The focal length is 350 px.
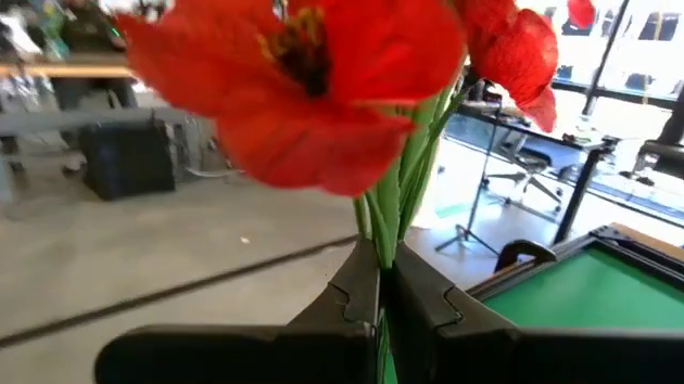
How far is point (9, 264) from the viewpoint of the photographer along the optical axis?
174.1 cm

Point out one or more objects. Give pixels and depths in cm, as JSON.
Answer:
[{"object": "blooms", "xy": [301, 86], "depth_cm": 7.2}]

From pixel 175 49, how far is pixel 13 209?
2.925 meters

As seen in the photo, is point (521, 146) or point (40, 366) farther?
point (521, 146)

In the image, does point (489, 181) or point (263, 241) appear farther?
point (489, 181)

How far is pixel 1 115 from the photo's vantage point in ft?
7.170

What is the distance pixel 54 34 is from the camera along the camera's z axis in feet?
7.380

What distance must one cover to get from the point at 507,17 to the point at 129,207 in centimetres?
271.6

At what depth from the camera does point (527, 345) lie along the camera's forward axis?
0.112ft

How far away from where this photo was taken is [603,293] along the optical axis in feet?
1.809

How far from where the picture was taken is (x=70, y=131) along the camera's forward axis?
2.371 m

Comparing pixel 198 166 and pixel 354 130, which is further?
pixel 198 166

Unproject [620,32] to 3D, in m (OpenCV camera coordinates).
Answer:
(2.327, -1.339, 2.889)

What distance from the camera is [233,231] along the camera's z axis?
2.260 metres

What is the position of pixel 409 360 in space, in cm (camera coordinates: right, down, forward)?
(1.4, 3.6, 7.3)

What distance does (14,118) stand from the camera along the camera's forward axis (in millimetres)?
2196

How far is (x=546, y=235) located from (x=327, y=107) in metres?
3.062

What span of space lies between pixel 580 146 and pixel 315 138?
7.301 feet
